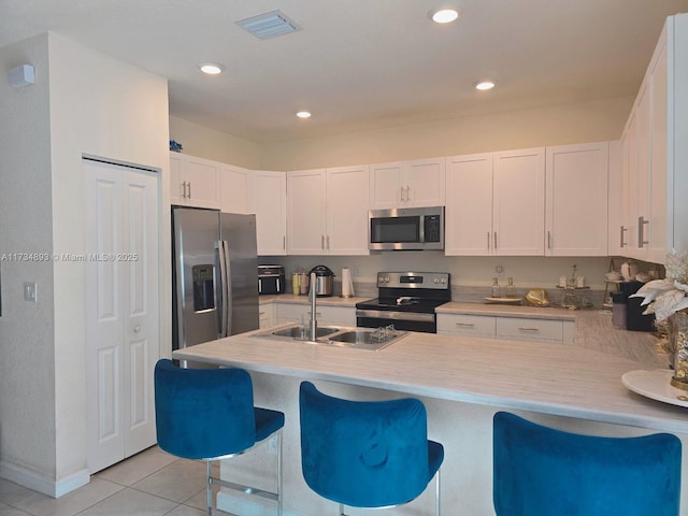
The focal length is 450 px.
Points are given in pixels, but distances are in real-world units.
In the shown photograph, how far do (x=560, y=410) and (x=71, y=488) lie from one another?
108 inches

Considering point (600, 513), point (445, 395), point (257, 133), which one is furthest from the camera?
point (257, 133)

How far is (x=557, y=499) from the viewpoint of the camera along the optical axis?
124 cm

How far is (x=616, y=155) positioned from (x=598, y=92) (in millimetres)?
564

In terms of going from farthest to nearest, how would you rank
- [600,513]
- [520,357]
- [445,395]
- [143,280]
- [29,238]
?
[143,280], [29,238], [520,357], [445,395], [600,513]

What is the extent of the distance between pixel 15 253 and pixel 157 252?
0.83 meters

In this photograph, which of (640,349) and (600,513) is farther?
(640,349)

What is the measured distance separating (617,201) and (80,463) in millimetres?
4070

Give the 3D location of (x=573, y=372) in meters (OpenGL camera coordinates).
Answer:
(0.92, -0.46, -1.83)

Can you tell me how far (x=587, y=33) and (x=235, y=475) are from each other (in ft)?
10.3

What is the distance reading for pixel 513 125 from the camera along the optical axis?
4.12 m

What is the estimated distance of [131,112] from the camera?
305cm

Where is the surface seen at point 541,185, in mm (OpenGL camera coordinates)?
(1622, 597, -3727)

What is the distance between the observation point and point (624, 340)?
2.59m

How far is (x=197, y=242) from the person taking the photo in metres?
3.47

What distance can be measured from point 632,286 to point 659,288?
1.66 metres

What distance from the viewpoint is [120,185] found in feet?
9.87

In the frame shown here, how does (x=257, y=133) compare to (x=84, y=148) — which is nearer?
(x=84, y=148)

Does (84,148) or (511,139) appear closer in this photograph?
(84,148)

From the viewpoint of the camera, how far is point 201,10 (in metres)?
2.33

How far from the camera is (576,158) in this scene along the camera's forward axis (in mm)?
3609

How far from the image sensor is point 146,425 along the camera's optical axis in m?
3.24

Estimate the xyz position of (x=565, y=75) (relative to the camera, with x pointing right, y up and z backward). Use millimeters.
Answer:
(1587, 1303, -3240)
